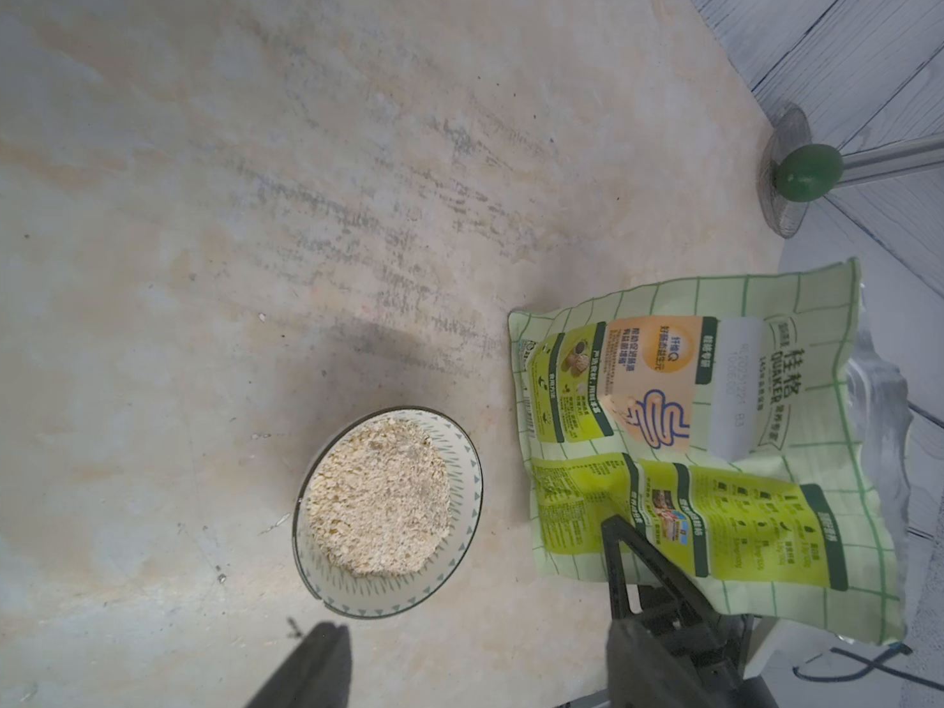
If we cropped this photo down to only its left half, would the oat pouch at x=699, y=450 still be in it?
No.
Of the gripper's right or left sides in the wrist camera view, which one lacks the oat pouch at x=699, y=450?
Left.
